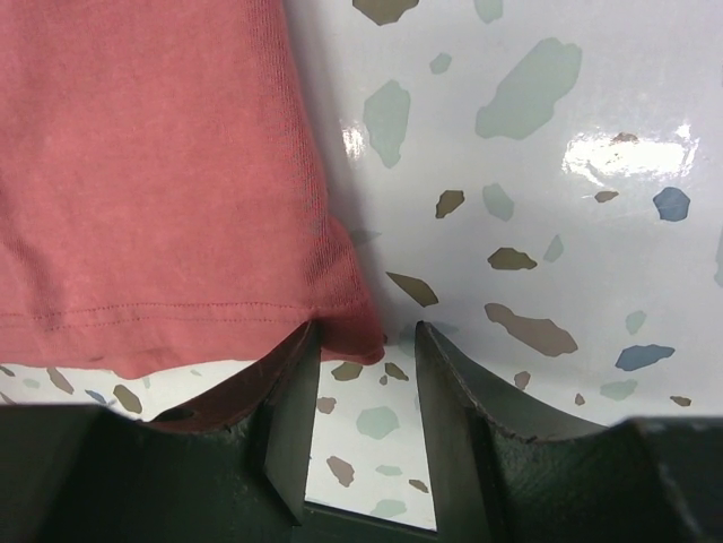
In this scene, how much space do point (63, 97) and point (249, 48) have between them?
0.068 m

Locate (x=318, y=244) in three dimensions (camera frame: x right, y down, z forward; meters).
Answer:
(-0.016, -0.010, 0.134)

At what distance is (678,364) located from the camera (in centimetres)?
13.3

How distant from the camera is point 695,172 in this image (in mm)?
106

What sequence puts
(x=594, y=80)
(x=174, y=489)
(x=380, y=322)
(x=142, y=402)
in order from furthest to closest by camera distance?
1. (x=142, y=402)
2. (x=380, y=322)
3. (x=594, y=80)
4. (x=174, y=489)

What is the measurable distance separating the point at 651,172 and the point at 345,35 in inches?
3.28

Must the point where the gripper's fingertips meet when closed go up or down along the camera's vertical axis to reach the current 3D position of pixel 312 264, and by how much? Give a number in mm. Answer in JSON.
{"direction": "up", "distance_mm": 22}

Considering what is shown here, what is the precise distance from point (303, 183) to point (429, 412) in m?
0.070

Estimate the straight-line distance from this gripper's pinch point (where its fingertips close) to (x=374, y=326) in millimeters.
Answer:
3

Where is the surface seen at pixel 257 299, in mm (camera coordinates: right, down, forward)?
(-39, 7, 152)

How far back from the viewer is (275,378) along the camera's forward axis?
0.307 ft

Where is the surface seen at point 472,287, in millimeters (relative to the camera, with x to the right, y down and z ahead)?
(32, 3, 138)

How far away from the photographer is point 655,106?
102 millimetres

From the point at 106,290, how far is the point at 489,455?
0.523 ft

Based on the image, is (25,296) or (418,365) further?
(25,296)

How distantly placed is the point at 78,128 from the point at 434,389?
13.3cm

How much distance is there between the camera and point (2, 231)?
0.163m

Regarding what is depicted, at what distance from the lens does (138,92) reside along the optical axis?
12.6 centimetres

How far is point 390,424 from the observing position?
0.179 meters

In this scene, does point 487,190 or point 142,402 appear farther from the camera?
point 142,402

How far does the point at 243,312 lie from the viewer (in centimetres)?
15.6

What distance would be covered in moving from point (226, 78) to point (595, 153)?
9.6 centimetres

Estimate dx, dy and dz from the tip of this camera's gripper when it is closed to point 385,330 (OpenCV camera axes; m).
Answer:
(0.007, 0.000, 0.006)

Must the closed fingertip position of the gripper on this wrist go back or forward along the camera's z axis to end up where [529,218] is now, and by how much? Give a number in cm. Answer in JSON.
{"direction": "back", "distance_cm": 2.7}

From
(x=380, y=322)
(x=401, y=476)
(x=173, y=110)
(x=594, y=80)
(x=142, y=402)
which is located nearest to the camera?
(x=594, y=80)

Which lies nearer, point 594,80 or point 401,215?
point 594,80

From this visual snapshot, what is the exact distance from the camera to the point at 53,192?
0.153m
